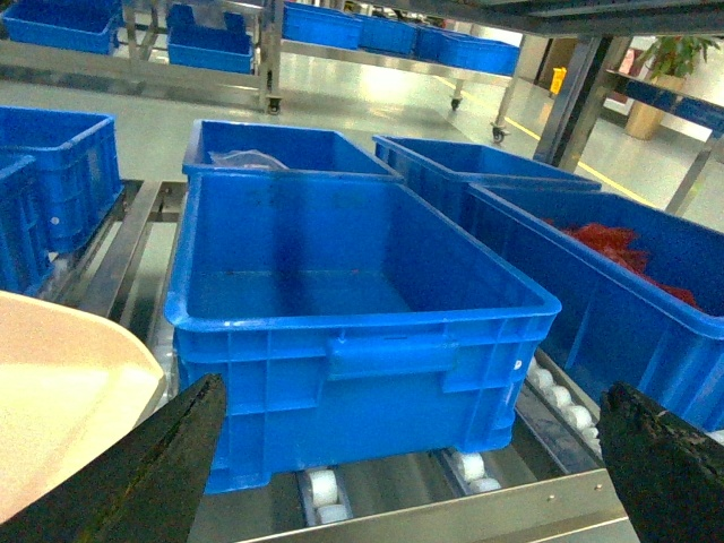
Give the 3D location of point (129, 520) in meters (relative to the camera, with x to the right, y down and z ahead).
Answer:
(-0.036, 0.035, 0.065)

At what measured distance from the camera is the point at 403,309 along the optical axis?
69.9 centimetres

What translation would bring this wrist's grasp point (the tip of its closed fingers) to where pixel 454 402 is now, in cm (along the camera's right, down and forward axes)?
(6.5, 8.7, 30.8)

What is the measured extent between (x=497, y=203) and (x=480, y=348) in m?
0.41

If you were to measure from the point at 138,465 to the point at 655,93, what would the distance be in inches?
48.66

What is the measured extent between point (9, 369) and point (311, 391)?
0.19 meters

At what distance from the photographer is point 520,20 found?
3.572ft

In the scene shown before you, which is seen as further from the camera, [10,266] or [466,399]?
[10,266]

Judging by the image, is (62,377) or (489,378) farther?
(489,378)

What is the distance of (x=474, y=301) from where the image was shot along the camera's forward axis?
525mm

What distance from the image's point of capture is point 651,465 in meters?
0.08

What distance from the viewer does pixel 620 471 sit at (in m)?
0.09

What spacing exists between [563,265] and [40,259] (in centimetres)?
73.5

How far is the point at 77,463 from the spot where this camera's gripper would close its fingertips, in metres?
0.17

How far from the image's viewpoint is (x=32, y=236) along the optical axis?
0.61 metres

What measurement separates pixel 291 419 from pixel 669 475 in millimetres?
315

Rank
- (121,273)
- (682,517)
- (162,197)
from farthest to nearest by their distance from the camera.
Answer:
1. (162,197)
2. (121,273)
3. (682,517)

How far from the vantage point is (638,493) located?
0.09m

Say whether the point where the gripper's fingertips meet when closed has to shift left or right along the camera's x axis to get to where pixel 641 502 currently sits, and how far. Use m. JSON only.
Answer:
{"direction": "right", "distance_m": 0.042}

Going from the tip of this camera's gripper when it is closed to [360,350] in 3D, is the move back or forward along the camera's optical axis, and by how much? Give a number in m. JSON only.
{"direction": "forward", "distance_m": 0.230}

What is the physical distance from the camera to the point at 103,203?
88.8 cm

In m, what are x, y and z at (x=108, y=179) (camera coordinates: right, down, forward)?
(-0.536, -0.208, 0.904)

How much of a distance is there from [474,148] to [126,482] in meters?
1.29

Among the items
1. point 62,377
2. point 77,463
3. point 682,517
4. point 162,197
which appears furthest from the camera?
point 162,197

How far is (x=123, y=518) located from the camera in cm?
6.4

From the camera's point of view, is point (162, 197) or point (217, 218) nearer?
point (217, 218)

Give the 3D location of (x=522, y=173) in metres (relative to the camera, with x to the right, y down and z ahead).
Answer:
(0.358, -0.259, 1.079)
